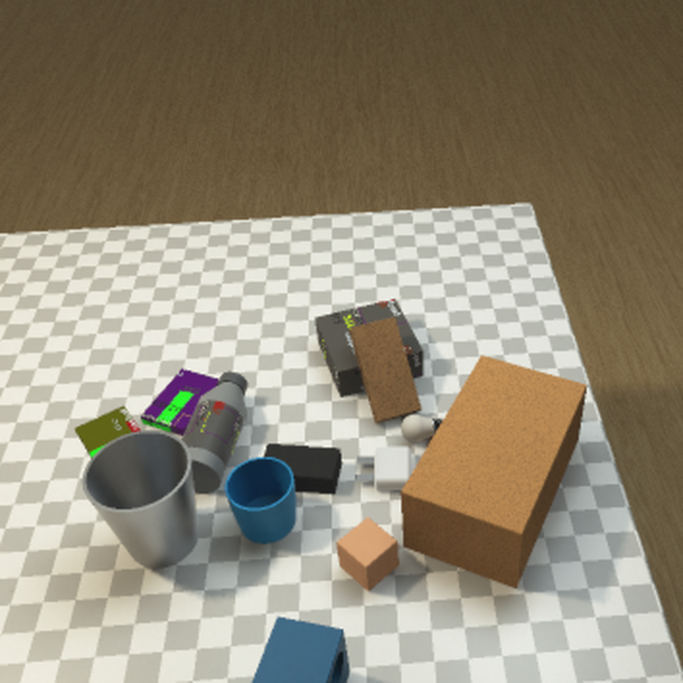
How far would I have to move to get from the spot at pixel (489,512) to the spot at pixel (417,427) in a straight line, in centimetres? 16.5 cm.
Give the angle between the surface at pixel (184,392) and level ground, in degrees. 0°.
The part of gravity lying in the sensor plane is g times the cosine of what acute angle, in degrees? 41°.
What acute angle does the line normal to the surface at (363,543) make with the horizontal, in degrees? 90°.
